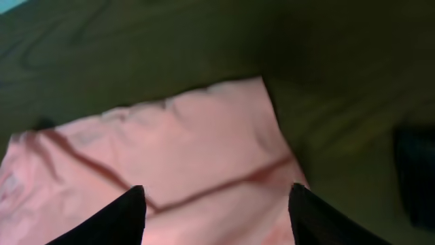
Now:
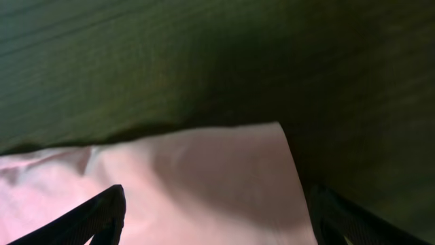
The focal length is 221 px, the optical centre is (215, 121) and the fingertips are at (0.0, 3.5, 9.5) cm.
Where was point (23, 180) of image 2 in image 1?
[129, 118]
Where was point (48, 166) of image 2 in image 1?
[143, 109]
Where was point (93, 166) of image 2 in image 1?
[170, 105]
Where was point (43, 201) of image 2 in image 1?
[140, 128]
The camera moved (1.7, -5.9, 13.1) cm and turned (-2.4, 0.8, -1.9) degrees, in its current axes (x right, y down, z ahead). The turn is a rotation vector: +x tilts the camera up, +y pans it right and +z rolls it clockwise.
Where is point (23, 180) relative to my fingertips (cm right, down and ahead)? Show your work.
Same point in image 1: (129, 118)
Lens distortion: small
With the camera's turn undone = (129, 118) rotated by (2.4, -0.8, 1.9) degrees = (126, 106)
Disparity in x = 126 - 23 = 103 px
Pixels from centre = 126 - 215 = -89 px
Depth = (focal length * move right - pixels from centre * move ahead) / disparity = (221 * 1.7 - (-89) * 13.1) / 103 = (375.7 - (-1165.9)) / 103 = 1541.6 / 103 = 15.0 cm
Right of the camera ~ -13.2 cm
Down from the camera ~ 4.1 cm
Offset = (right, down, depth) - fingertips = (-13.2, 4.1, 15.0) - (0.0, 3.5, 9.5) = (-13.2, 0.6, 5.5) cm
Between the fingers? no
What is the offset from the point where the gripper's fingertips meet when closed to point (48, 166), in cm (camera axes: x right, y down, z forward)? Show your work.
Same point in image 1: (143, 109)
Lens distortion: small
With the camera's turn undone = (143, 109) rotated by (2.4, -0.8, 1.9) degrees = (140, 97)
Disparity in x = 140 - 48 = 92 px
Pixels from centre = 140 - 215 = -75 px
Depth = (focal length * move right - pixels from centre * move ahead) / disparity = (221 * 1.7 - (-75) * 13.1) / 92 = (375.7 - (-982.5)) / 92 = 1358.2 / 92 = 14.8 cm
Right of the camera = (x - centre x) * depth / focal length = (48 - 215) * 14.8 / 221 = -11.2 cm
Down from the camera = (y - centre y) * depth / focal length = (166 - 121) * 14.8 / 221 = 3.0 cm
Offset = (right, down, depth) - fingertips = (-11.2, 3.0, 14.8) - (0.0, 3.5, 9.5) = (-11.2, -0.5, 5.3) cm
Between the fingers? no
